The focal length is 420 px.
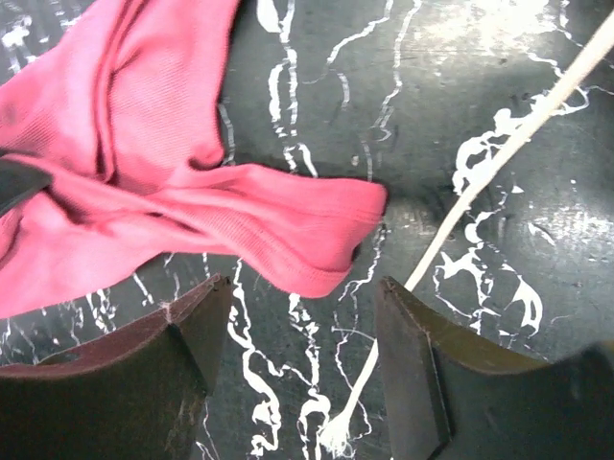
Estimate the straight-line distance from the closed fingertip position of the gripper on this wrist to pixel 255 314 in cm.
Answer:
13.2

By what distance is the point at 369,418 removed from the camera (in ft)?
0.86

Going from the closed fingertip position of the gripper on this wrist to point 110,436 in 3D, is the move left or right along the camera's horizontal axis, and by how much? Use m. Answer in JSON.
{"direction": "left", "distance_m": 0.028}

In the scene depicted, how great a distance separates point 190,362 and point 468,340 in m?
0.07

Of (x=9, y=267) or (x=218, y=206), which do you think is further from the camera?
(x=9, y=267)

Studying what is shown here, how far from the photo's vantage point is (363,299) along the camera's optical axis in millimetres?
236

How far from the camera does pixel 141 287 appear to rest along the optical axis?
1.012 feet

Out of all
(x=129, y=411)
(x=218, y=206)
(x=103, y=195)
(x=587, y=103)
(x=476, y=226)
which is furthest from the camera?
(x=103, y=195)

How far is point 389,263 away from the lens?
0.22 m

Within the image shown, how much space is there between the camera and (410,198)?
20.6cm

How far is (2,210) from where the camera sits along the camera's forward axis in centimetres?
25.4

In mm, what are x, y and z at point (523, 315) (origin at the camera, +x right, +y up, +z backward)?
(108, -43, -201)

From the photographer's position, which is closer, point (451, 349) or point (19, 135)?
point (451, 349)

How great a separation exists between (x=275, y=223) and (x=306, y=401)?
0.14 metres

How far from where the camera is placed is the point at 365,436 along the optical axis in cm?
26.9

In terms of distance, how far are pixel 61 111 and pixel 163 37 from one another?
9.1 centimetres

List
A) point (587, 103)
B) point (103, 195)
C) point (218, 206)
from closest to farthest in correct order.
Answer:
point (587, 103) < point (218, 206) < point (103, 195)

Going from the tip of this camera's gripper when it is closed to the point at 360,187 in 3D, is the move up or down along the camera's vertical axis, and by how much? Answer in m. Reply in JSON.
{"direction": "up", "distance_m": 0.040}

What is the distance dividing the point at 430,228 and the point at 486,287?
41 millimetres

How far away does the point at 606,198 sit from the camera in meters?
0.17

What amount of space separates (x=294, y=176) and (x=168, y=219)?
0.260ft

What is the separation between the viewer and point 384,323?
0.13 meters

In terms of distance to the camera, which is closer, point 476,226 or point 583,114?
point 583,114

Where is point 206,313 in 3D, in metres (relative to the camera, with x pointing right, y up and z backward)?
(-0.028, -0.024, -0.119)

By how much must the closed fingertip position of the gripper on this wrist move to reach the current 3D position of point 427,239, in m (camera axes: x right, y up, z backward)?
(0.064, 0.015, -0.060)

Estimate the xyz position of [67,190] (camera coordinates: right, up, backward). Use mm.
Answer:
(-152, 25, -268)

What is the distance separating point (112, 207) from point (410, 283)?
0.608 ft
